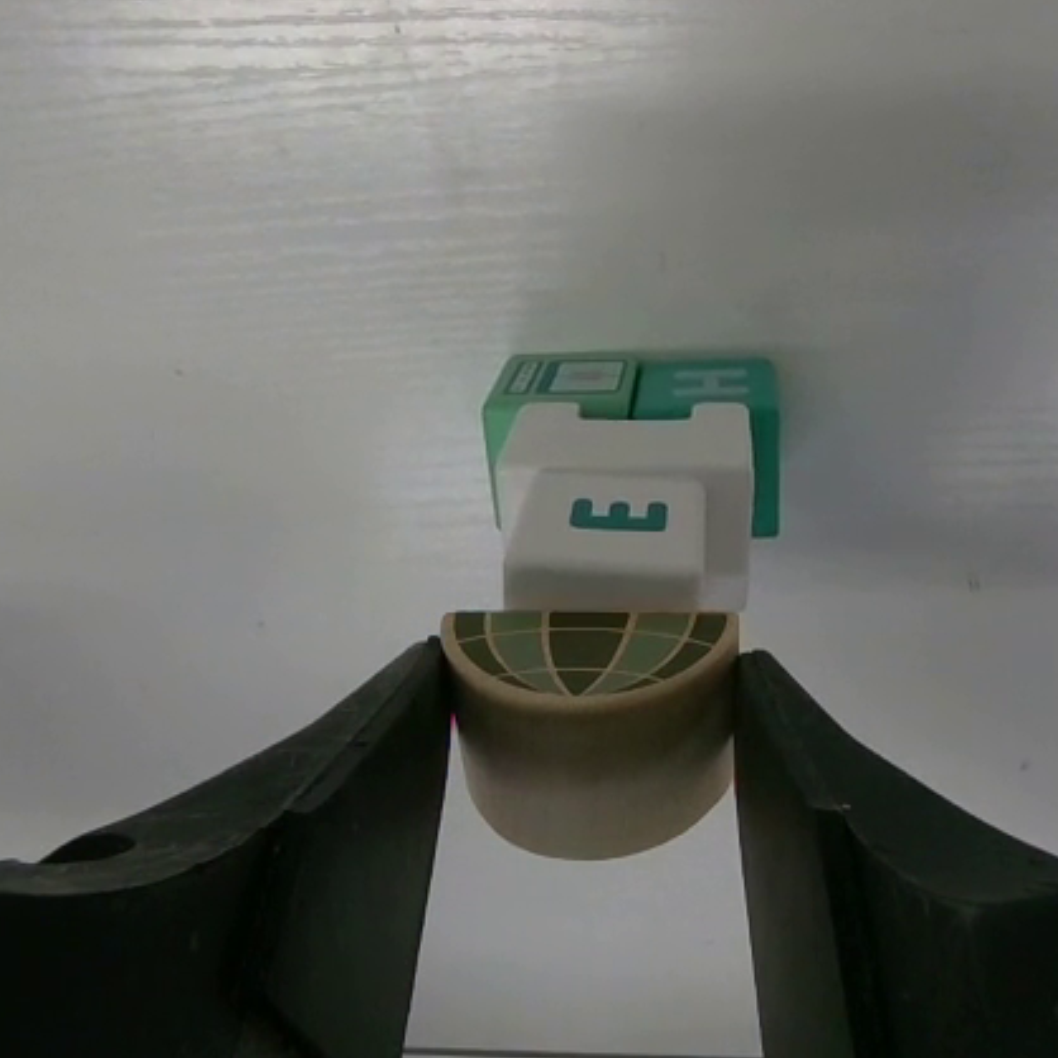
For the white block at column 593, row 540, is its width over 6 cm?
no
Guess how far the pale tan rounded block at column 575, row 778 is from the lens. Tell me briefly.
13.2 cm.
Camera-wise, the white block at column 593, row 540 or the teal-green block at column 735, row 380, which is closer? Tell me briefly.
That's the white block.
